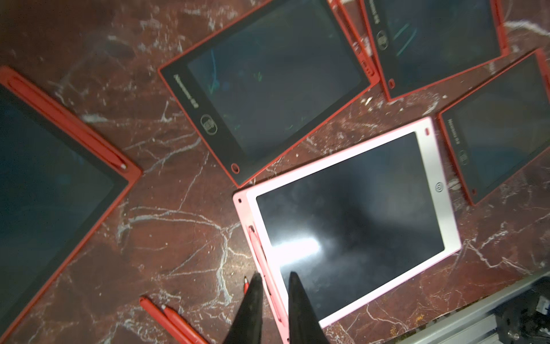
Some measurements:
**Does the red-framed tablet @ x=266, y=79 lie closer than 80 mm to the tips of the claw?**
no

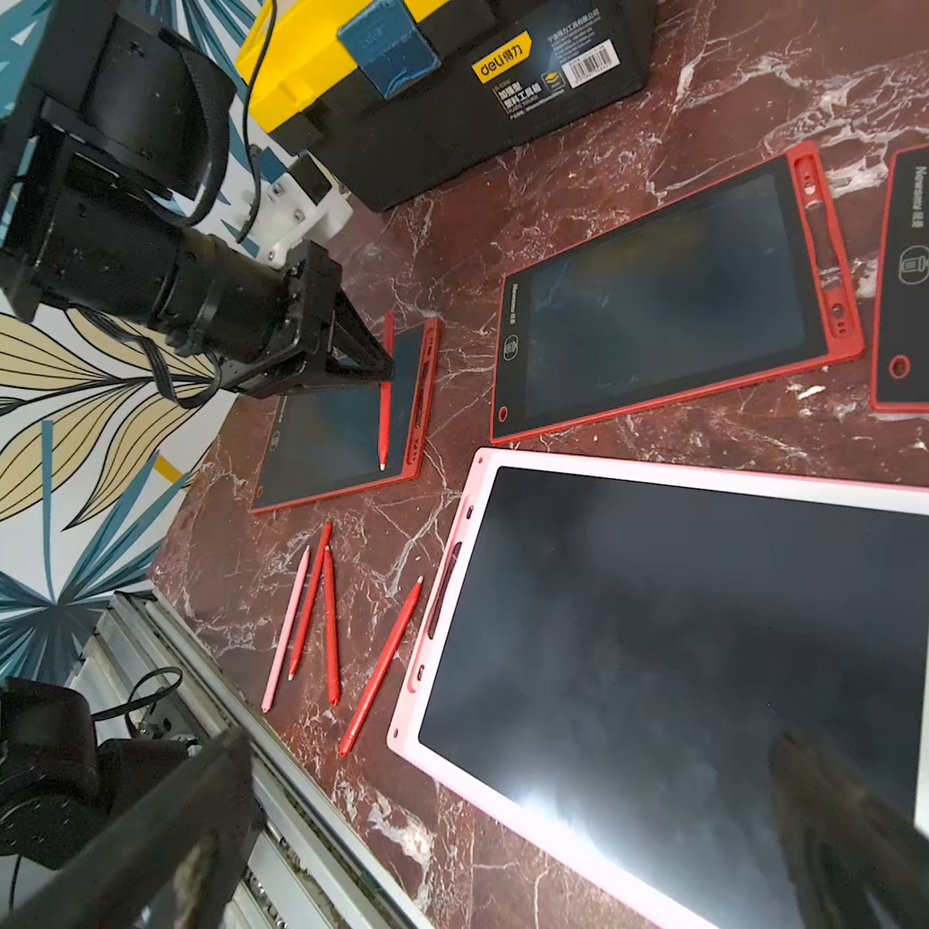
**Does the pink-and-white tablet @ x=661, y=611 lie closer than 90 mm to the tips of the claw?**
no

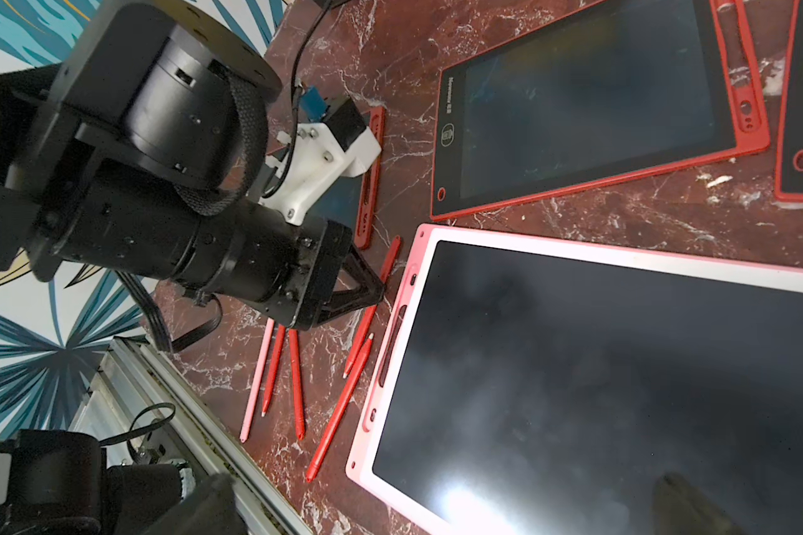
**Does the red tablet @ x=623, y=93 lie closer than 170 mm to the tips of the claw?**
no

